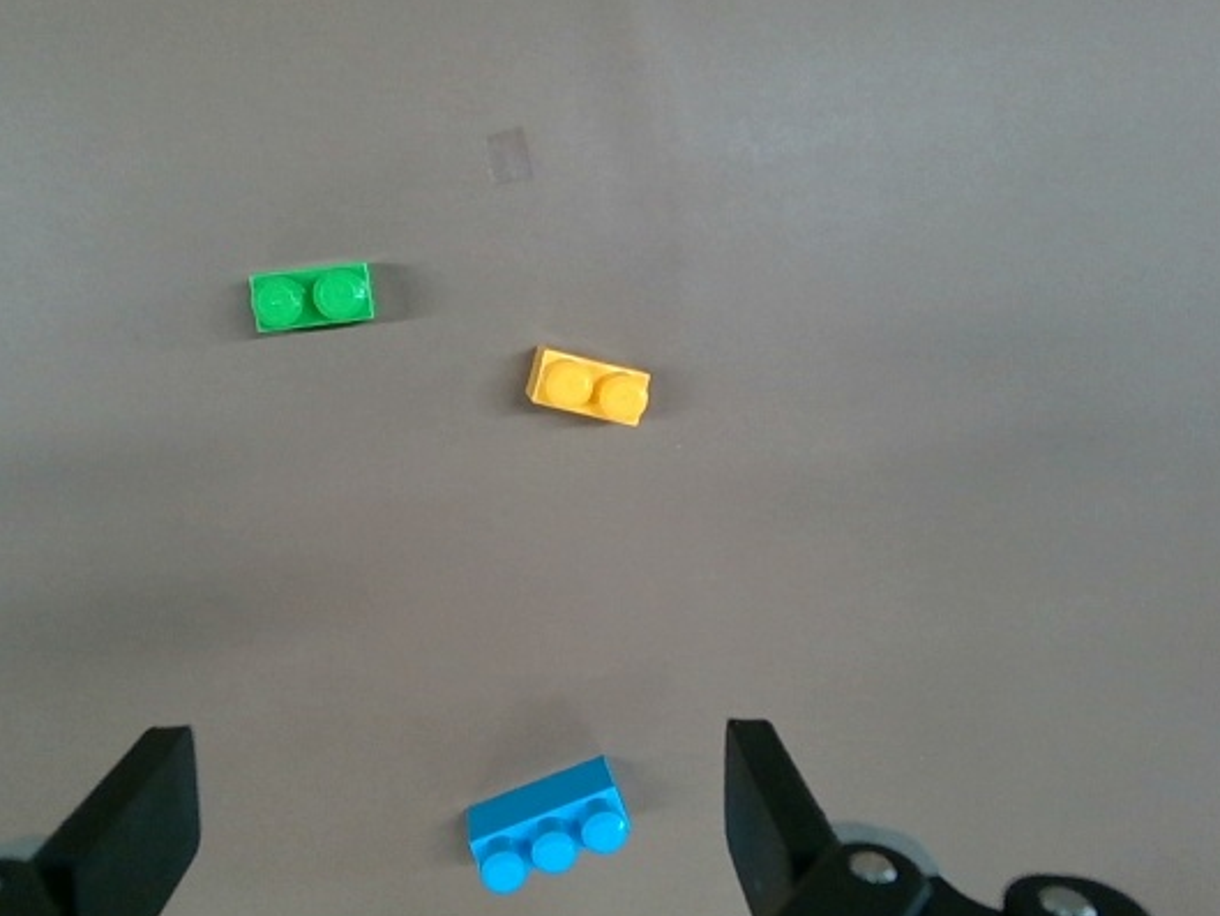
<question>If the block seen at (568,813) rolls and bumps the green two-stud brick seen at (321,294), does the green two-stud brick seen at (321,294) get pushed right or left as the camera sees it?</question>
<answer>left</answer>
<question>If objects are stored in an array ordered by image column, with index 0 at the left, which gets the last index: the green two-stud brick seen at (321,294) or the block seen at (568,813)?</question>
<answer>the block</answer>
<question>If a printer prints this photo starting from its bottom edge, which of the block seen at (568,813) or the green two-stud brick seen at (321,294) gets printed first?</question>
<answer>the block</answer>
